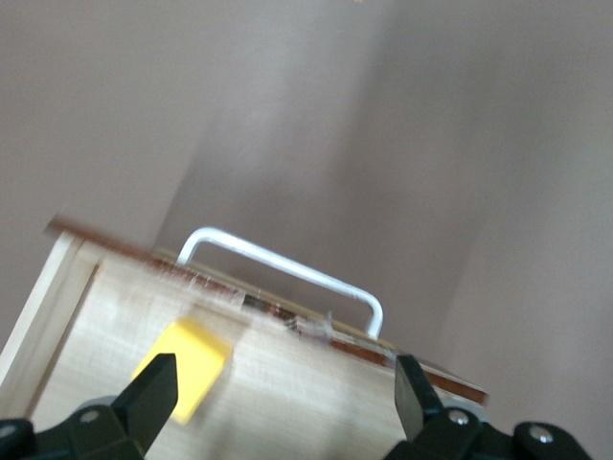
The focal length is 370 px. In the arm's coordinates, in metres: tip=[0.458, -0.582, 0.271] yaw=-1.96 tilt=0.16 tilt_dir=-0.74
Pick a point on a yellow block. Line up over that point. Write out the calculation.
Yellow block: pixel (201, 352)
Spot straight below the gripper: (288, 303)
Error right in the image: about -0.063 m
Error up in the image: about -0.015 m
Image right, in the arm's axes = (cos(yaw), sin(yaw)) = (cos(-1.96), sin(-1.96)) = (-0.379, -0.925)
Image up, in the arm's axes = (-sin(yaw), cos(yaw)) = (0.925, -0.379)
Move = error right * image right + error up * image up = -0.063 * (-0.379, -0.925) + (-0.015) * (0.925, -0.379) = (0.010, 0.064) m
Target = tip + move = (0.458, -0.582) + (0.010, 0.064) = (0.468, -0.518) m
Distance to move = sqrt(0.010^2 + 0.064^2) = 0.065 m
Lined up to begin with (within 0.02 m)? 0.065 >= 0.02, so no
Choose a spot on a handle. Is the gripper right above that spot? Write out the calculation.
Handle: pixel (212, 235)
Spot straight below the gripper: (288, 303)
Error right in the image: about -0.065 m
Error up in the image: about 0.073 m
Image right, in the arm's axes = (cos(yaw), sin(yaw)) = (cos(-1.96), sin(-1.96)) = (-0.379, -0.925)
Image up, in the arm's axes = (-sin(yaw), cos(yaw)) = (0.925, -0.379)
Move = error right * image right + error up * image up = -0.065 * (-0.379, -0.925) + 0.073 * (0.925, -0.379) = (0.092, 0.032) m
Target = tip + move = (0.458, -0.582) + (0.092, 0.032) = (0.550, -0.550) m
Distance to move = sqrt(0.092^2 + 0.032^2) = 0.097 m
Lined up (within 0.02 m)? 0.097 >= 0.02, so no
